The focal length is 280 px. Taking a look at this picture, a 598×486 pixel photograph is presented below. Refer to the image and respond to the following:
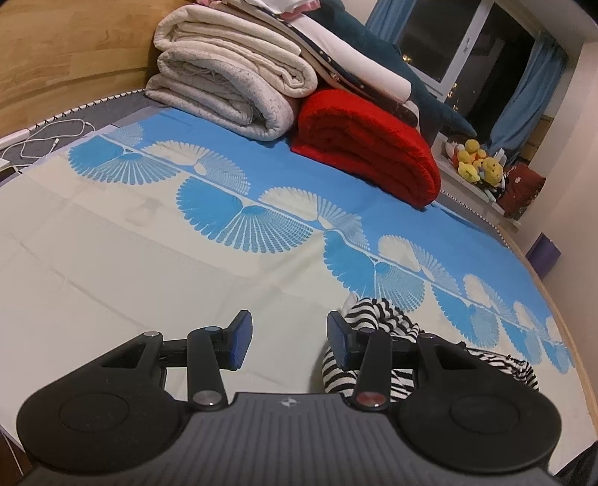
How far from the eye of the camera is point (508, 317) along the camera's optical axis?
0.653 m

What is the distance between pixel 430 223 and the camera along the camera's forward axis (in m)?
0.926

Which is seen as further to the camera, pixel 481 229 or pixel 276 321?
pixel 481 229

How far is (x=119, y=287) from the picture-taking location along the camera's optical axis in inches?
11.68

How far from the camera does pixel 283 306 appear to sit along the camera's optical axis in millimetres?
387

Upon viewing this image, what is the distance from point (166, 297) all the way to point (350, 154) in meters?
0.765

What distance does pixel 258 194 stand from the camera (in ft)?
1.945

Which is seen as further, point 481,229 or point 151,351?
point 481,229

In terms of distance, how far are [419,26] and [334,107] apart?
168.3 cm

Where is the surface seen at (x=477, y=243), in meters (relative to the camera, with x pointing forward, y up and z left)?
(1.001, 0.025, -0.792)

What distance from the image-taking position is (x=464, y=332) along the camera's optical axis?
0.517 meters

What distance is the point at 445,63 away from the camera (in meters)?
1.593

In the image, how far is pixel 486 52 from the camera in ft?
4.647

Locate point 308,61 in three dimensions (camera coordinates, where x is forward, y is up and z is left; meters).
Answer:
(0.776, 0.631, -0.053)

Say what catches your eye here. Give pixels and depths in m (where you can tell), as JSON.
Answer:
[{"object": "sheet", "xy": [112, 243], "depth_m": 0.338}, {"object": "folded red blanket", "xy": [366, 146], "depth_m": 0.833}, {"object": "wooden headboard", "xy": [67, 56]}, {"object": "garment", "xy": [374, 318]}]

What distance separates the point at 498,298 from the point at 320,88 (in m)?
0.941

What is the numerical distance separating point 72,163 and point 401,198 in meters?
1.010

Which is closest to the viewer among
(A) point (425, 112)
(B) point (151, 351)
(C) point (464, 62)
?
(B) point (151, 351)
